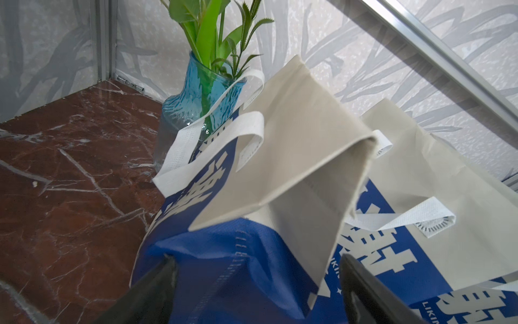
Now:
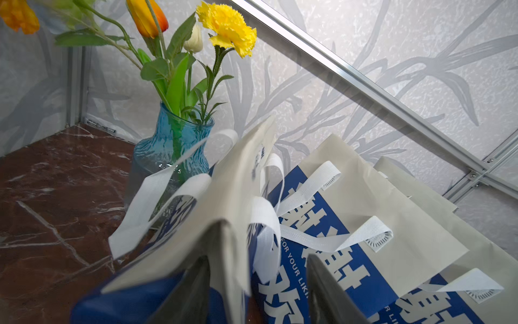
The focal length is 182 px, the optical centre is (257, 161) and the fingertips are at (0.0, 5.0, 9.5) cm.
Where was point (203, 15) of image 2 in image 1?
out of view
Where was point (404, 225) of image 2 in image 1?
[472, 211]
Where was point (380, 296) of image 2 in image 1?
[428, 285]
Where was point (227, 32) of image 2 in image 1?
out of view
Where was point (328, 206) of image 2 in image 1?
[371, 182]
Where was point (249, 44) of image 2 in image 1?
out of view
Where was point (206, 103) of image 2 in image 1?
[239, 55]
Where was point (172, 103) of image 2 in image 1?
[202, 53]
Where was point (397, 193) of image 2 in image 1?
[469, 172]
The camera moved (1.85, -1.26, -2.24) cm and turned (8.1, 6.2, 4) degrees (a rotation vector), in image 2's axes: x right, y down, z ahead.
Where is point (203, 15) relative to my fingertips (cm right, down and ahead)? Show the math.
Same point in image 1: out of view, so can't triangulate
Depth by eye ≈ 19.4 cm
Right of the camera ≈ -5.8 cm
Down from the camera ≈ -14.6 cm
Offset = (right, down, depth) − fingertips = (-5.8, -14.6, 19.4) − (0.0, 5.0, 9.5) = (-5.8, -19.6, 9.9) cm
Is that point where the fingertips would close? no
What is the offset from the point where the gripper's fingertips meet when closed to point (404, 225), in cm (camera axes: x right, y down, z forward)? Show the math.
Same point in image 1: (472, 211)
Lens distortion: small
With the camera's turn undone = (472, 211) rotated by (-8.1, -6.2, -4) degrees = (441, 219)
Disparity in x = 441 − 404 = 37 px
Pixels from centre = 441 − 257 = 184 px
Depth = (focal length × move right − pixels from centre × move ahead) ÷ disparity = (182 × 1.85 − 184 × (-2.24)) ÷ 37 = (336.7 − (-412.16)) ÷ 37 = 748.86 ÷ 37 = 20.2 cm
Right of the camera ≈ 16.3 cm
Down from the camera ≈ 6.7 cm
Offset = (right, down, depth) − fingertips = (16.3, 6.7, 20.2) − (0.0, 5.0, 9.5) = (16.3, 1.7, 10.7) cm
Is that point where the fingertips would close? no
